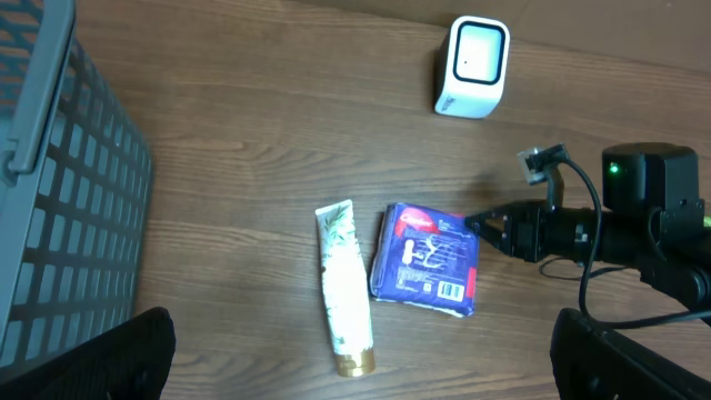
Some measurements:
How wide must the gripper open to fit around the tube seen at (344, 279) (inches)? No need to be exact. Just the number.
2
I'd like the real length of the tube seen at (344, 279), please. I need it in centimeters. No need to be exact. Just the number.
21
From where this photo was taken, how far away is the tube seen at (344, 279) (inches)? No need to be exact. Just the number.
17
